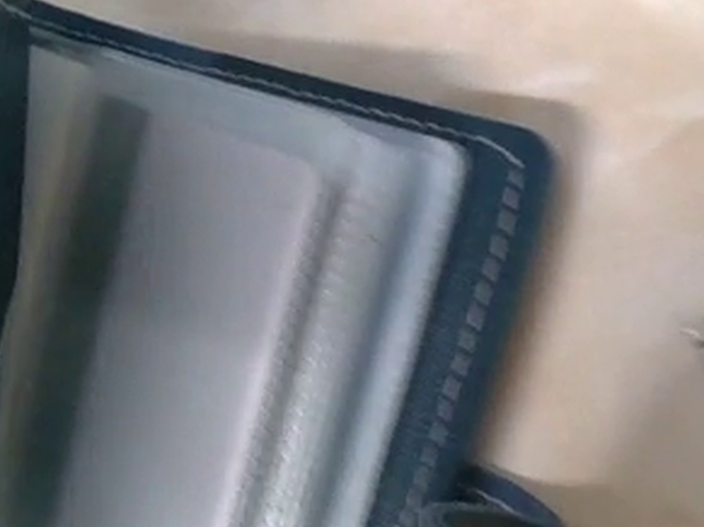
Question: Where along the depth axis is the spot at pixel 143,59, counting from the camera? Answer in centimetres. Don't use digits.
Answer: fifteen centimetres

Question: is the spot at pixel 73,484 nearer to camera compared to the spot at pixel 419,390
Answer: no

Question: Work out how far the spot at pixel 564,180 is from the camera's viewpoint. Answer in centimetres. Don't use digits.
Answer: twelve centimetres

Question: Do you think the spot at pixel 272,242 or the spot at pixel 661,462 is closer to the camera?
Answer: the spot at pixel 661,462

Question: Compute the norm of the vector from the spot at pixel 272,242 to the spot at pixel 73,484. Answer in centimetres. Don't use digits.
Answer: five centimetres

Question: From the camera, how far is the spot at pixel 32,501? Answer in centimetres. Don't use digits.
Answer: sixteen centimetres

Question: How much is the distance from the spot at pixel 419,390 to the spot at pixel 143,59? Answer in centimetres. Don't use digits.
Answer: seven centimetres

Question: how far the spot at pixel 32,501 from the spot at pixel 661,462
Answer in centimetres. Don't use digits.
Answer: ten centimetres

